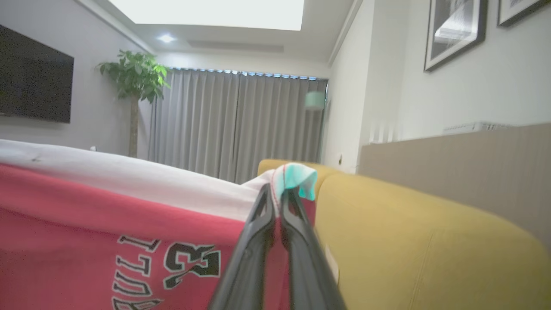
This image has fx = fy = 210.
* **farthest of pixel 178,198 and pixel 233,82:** pixel 233,82
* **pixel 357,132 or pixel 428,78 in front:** pixel 428,78
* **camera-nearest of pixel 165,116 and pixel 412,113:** pixel 412,113
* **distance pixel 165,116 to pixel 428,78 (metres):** 3.9
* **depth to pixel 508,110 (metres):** 0.8
